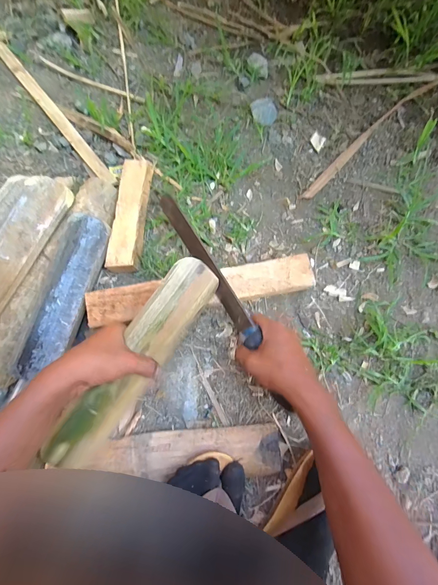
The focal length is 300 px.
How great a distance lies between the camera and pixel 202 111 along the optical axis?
1.824ft

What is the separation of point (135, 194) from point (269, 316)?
0.966 ft

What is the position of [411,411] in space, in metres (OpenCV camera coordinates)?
(0.296, 0.183, 0.462)

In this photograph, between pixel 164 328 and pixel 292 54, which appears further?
pixel 292 54

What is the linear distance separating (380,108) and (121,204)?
20.16 inches

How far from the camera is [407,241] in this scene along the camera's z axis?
0.511 m

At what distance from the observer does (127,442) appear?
433 millimetres

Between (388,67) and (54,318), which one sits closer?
(54,318)

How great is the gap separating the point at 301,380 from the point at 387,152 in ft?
1.528

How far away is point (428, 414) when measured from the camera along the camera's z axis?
463 millimetres

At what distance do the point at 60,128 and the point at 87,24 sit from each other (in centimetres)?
22.8

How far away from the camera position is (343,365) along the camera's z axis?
1.515 feet

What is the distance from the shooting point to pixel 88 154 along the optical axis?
51.8cm

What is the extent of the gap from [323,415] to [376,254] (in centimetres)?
31.6

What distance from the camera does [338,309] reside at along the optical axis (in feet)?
1.612

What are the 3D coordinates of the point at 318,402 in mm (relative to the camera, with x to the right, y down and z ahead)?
(107, 118, 321)

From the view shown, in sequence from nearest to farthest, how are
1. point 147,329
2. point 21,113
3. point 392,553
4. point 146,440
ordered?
1. point 392,553
2. point 147,329
3. point 146,440
4. point 21,113

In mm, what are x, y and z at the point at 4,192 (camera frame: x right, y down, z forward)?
(-325, -151, 453)

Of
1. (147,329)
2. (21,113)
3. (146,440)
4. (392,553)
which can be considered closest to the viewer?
(392,553)

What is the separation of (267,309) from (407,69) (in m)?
0.539

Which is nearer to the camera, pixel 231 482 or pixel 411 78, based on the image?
pixel 231 482

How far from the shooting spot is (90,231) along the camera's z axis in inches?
18.15

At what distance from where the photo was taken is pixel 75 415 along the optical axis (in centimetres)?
36.4
